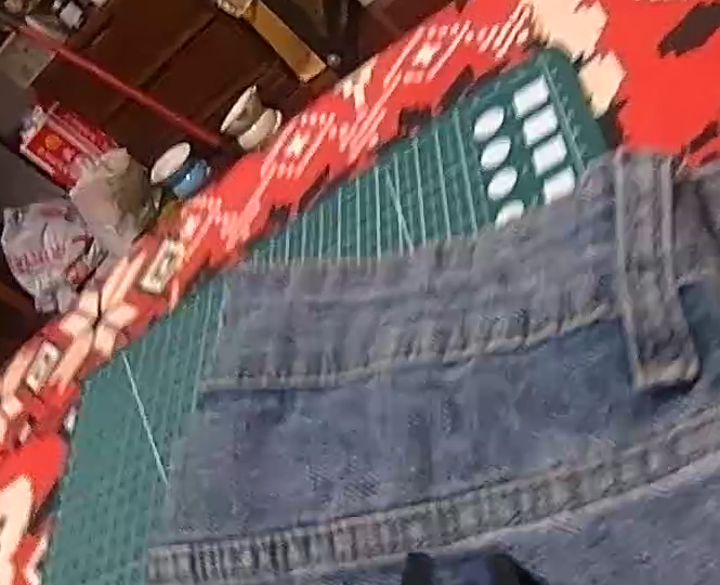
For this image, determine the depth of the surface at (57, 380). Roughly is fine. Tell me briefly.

Its depth is about 469 mm.

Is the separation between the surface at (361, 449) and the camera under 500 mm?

Yes.

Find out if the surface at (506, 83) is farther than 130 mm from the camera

Yes.

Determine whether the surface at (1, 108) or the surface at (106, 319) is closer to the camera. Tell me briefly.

The surface at (106, 319) is nearer.

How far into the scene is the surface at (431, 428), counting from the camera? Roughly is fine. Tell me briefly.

185 mm, roughly.

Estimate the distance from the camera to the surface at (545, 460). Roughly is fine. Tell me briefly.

Close to 163 mm.

